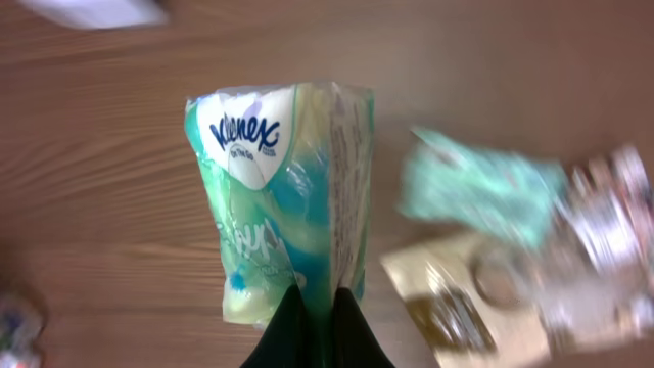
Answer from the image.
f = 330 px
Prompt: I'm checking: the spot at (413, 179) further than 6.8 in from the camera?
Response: Yes.

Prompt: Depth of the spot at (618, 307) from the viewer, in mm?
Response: 279 mm.

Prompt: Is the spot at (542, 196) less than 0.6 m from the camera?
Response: Yes.

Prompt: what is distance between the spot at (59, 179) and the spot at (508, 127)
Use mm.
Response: 469 mm.

